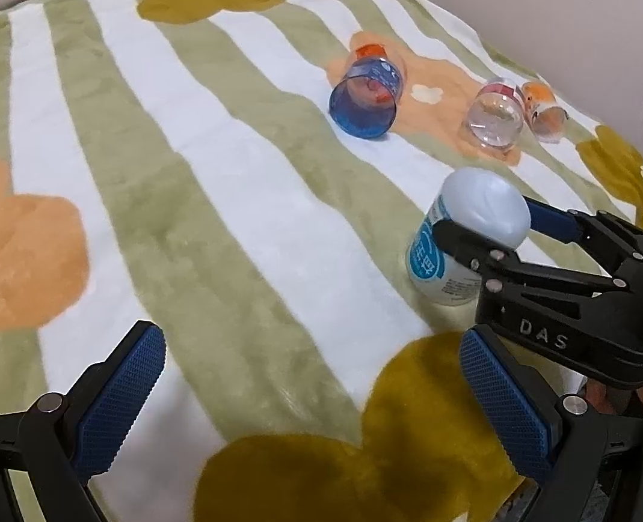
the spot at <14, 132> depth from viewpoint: 9.4 in
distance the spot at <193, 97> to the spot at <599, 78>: 30.8 in
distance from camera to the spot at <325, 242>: 9.6 in
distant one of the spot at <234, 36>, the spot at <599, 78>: The spot at <599, 78>
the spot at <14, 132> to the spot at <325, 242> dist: 12.0 in
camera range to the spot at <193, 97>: 12.3 in
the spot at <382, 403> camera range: 7.5 in
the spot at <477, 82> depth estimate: 17.8 in
